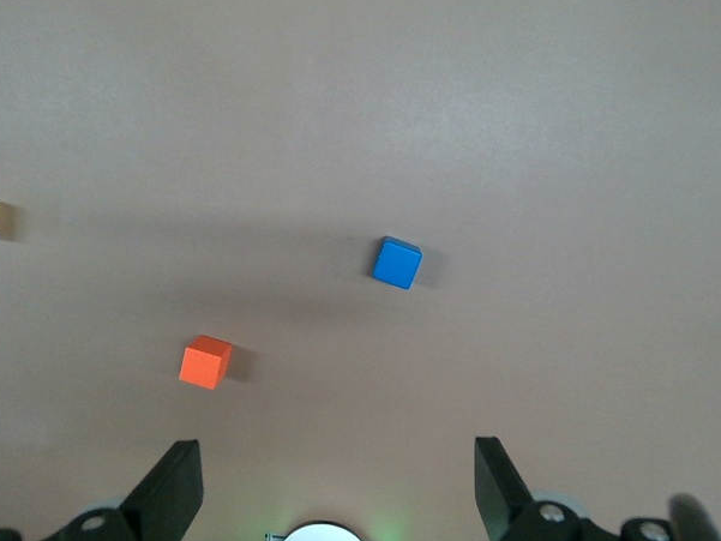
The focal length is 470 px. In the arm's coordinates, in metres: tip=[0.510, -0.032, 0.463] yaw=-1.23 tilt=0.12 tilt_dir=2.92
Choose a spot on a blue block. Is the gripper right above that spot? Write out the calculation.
Blue block: at (397, 263)
Spot straight below the gripper: (379, 245)
Gap right in the image ≈ 0.024 m
Gap up in the image ≈ -0.016 m
Image right, in the arm's axes = (cos(yaw), sin(yaw)) = (cos(-1.23), sin(-1.23)) = (0.334, -0.942)
Image up, in the arm's axes = (-sin(yaw), cos(yaw)) = (0.942, 0.334)
Move = gap right · image right + gap up · image up = 0.024 · (0.334, -0.942) + (-0.016) · (0.942, 0.334) = (-0.007, -0.028) m
New position = tip + move = (0.510, -0.032) + (-0.007, -0.028) = (0.503, -0.060) m
Distance to move = √((-0.007)² + (-0.028)²) = 0.029 m
Lined up (within 0.02 m)? 0.029 ≥ 0.02, so no
